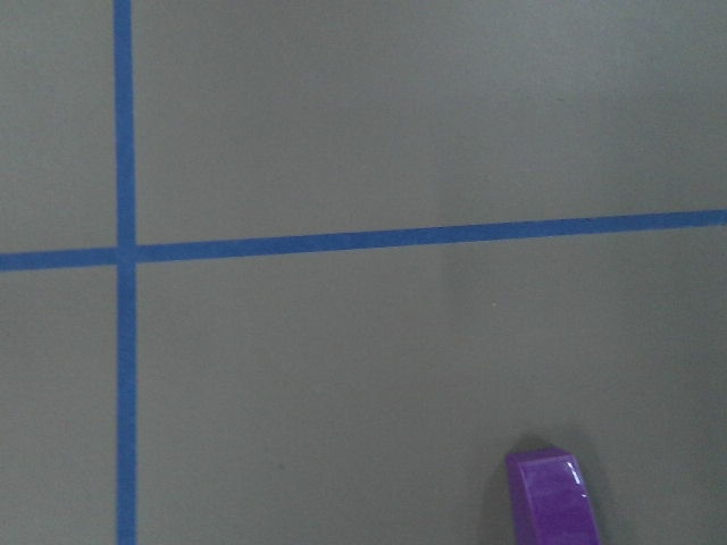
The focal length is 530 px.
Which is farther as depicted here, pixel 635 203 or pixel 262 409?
pixel 635 203

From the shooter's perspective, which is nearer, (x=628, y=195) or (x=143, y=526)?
(x=143, y=526)

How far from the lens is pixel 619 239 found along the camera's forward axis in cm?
32.6

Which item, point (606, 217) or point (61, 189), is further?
point (606, 217)

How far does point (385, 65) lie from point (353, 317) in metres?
0.158

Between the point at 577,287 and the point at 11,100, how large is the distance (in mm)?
354

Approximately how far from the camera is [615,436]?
312 mm

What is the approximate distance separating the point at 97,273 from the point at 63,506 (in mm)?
128

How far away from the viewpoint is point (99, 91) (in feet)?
1.026

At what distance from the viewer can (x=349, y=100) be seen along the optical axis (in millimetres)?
324

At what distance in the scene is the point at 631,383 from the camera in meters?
0.316

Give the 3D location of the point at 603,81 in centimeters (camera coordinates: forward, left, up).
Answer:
(33.8, -15.4, 12.5)

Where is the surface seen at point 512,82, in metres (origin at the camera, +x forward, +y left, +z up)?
(0.334, -0.094, 0.122)

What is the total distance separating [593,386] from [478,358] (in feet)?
0.233

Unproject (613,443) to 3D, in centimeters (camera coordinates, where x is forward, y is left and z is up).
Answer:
(31.1, -14.7, -9.9)

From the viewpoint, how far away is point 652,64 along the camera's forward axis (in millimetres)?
342

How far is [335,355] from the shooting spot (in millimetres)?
305

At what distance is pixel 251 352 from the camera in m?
0.301

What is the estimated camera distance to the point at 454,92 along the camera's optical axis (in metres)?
0.330

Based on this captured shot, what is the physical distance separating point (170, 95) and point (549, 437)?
30.2 cm

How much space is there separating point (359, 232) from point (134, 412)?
16.2 cm
